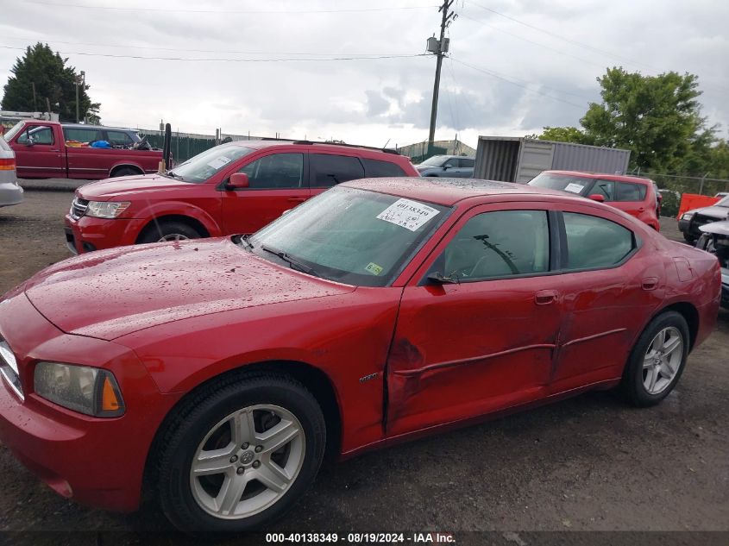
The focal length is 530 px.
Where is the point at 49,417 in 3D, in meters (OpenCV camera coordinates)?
(-1.20, 0.55, 2.04)

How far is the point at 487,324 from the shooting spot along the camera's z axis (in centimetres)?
280

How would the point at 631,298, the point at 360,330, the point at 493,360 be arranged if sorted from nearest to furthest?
the point at 360,330 → the point at 493,360 → the point at 631,298

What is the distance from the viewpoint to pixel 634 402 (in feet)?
12.6

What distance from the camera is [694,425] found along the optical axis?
373 cm

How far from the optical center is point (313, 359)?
7.54 ft

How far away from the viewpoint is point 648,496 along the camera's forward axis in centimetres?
288

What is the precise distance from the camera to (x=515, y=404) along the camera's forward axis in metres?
3.07

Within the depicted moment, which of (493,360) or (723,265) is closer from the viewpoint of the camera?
(493,360)

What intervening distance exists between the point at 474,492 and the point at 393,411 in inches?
26.4

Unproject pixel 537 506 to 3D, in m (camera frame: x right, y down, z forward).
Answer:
(0.87, 1.18, 2.70)

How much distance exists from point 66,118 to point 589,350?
66.8m

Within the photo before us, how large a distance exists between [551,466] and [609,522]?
1.55 feet

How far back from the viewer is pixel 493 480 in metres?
2.89

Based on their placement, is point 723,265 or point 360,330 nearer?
point 360,330

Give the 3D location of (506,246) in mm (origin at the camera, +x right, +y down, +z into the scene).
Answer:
(815, -153, 3057)

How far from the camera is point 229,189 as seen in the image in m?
6.02

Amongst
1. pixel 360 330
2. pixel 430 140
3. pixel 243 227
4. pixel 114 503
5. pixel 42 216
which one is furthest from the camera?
pixel 430 140

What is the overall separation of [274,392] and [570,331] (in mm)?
1869

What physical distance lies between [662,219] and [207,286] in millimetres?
24060

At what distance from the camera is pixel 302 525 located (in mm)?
2439

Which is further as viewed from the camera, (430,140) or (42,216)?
(430,140)

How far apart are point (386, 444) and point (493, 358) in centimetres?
74
